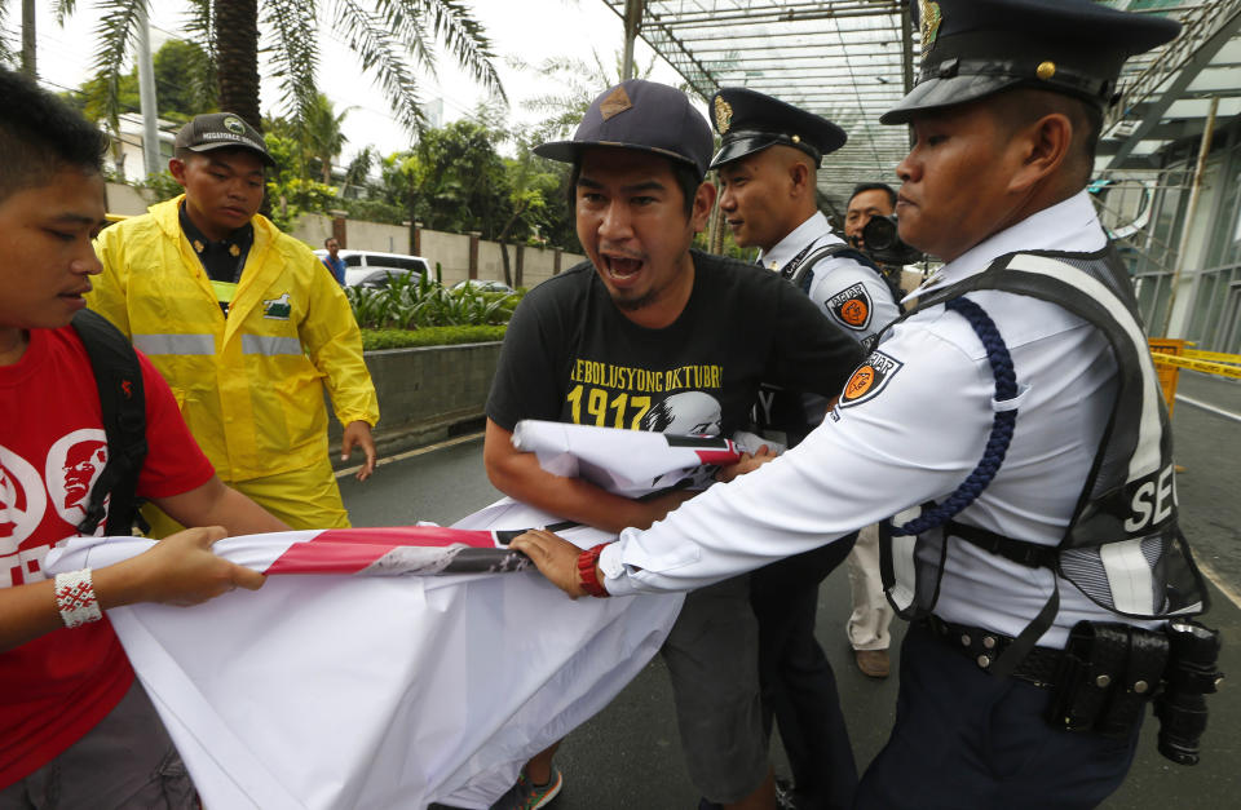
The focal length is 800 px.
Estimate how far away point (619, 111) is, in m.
1.30
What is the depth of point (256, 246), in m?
2.25
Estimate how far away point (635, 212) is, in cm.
134.6
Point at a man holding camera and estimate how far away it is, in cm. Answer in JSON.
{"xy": [868, 539], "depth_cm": 249.5}
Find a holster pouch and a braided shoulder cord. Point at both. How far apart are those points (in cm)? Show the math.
Holster pouch: at (1107, 678), depth: about 102.0 cm
Braided shoulder cord: at (998, 424), depth: about 96.3 cm
Offset across the image: about 36.3 cm
Depth offset = 102.0 - 96.3 = 5.7 cm
Distance = sqrt(offset across the image^2 + depth offset^2) = sqrt(36.3^2 + 5.7^2) = 36.7 cm
